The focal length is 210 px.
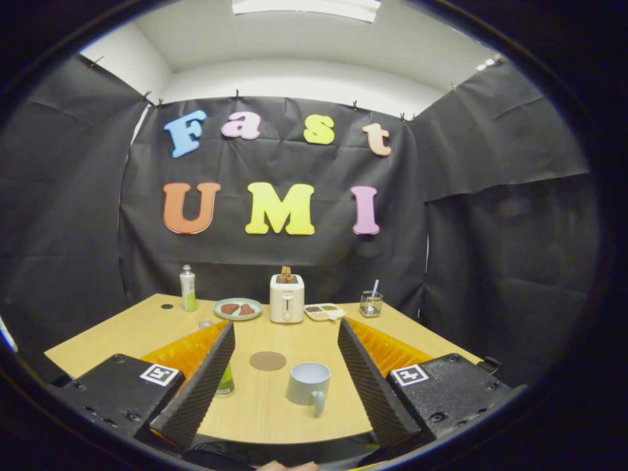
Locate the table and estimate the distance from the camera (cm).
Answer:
(140, 330), 40.3 cm

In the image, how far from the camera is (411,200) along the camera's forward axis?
1193mm

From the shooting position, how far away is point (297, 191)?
108.3cm

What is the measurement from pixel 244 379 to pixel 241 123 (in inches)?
53.30

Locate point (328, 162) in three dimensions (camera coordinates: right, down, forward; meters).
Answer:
(0.092, -0.476, 1.138)

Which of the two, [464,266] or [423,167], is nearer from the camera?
[464,266]

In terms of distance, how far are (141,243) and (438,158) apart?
1.765 meters

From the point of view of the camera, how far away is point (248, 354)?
44.2 cm

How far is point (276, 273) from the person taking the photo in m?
0.994

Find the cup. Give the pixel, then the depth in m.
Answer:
[309,386], 0.266 m

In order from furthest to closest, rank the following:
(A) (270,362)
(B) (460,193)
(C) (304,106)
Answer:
(C) (304,106) > (B) (460,193) > (A) (270,362)

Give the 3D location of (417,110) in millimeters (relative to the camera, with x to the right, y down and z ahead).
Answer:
(922, -1214, 1309)

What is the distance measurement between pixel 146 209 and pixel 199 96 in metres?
0.989

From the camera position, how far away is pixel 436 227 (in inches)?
44.39

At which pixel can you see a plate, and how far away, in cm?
(238,309), 75.4 cm

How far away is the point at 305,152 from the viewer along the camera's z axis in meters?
1.110

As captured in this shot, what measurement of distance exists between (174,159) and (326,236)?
0.987 m

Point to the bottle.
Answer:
(225, 381)

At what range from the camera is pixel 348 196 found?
3.707 feet

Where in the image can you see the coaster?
[267, 360]

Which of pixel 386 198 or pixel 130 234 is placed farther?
pixel 386 198

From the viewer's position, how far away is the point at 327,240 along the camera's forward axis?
107.5 cm
